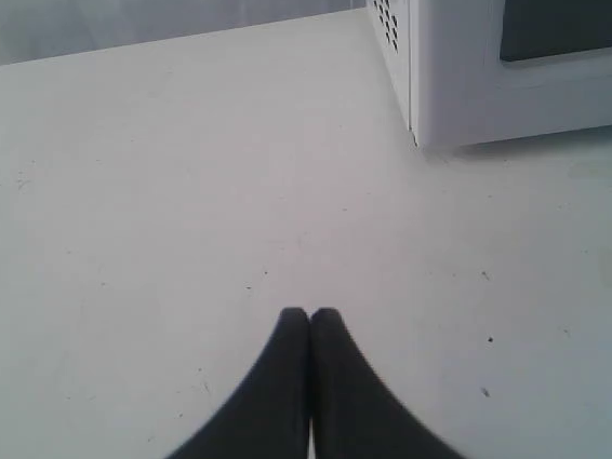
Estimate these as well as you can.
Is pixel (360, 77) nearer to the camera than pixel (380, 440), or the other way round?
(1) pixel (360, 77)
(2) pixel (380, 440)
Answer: (2) pixel (380, 440)
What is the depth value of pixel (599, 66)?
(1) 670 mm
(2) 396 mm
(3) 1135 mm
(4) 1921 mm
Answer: (2) 396 mm
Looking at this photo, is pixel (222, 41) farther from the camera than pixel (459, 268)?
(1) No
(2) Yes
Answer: (2) Yes
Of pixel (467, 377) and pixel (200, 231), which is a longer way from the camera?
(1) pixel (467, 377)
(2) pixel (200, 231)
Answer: (2) pixel (200, 231)
